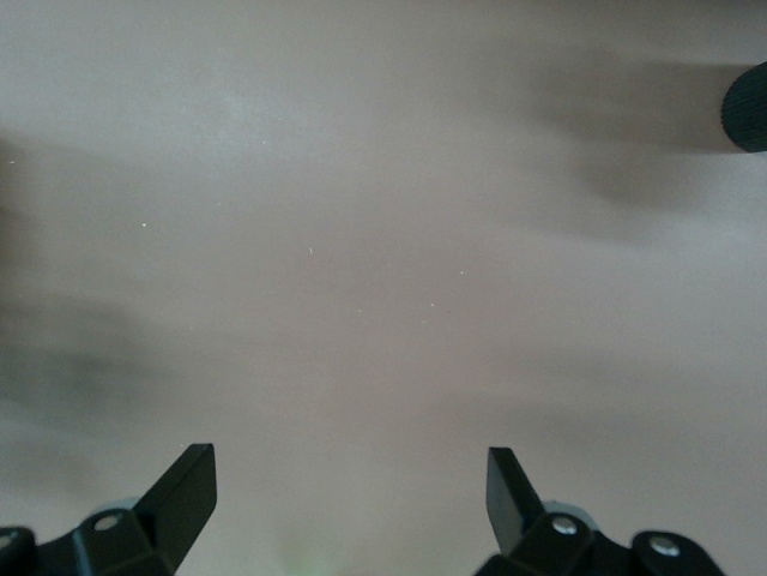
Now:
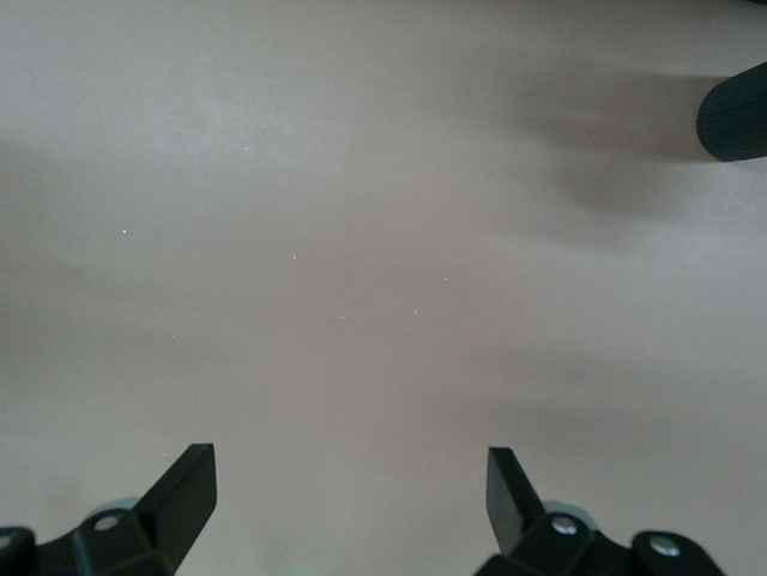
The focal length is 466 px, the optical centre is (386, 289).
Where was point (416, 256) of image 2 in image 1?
[432, 249]
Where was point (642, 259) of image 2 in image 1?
[663, 253]
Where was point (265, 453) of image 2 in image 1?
[281, 445]
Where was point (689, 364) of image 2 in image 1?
[711, 359]
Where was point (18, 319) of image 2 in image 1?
[41, 311]
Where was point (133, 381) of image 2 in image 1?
[152, 372]
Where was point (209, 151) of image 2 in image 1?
[226, 145]
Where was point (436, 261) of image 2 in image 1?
[453, 254]
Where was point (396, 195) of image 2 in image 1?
[412, 187]
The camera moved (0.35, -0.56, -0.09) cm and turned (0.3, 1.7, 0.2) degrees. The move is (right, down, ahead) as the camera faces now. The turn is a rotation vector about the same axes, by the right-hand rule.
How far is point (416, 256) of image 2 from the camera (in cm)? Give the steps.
Match in image 1: (432, 249)
Lens distortion: small
Corrected for the turn = (432, 249) rotated by (-0.3, -1.7, -0.2) degrees = (418, 251)
Disparity in y = 251 − 256 = -5 px, too small to triangulate
Depth by eye ≈ 58.3 cm
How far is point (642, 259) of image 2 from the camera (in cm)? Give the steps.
Match in image 1: (663, 253)
Lens distortion: small
Corrected for the turn = (663, 253) rotated by (-0.3, -1.7, -0.2) degrees = (644, 255)
Disparity in y = 255 − 259 = -4 px, too small to triangulate
Depth by eye ≈ 57.3 cm
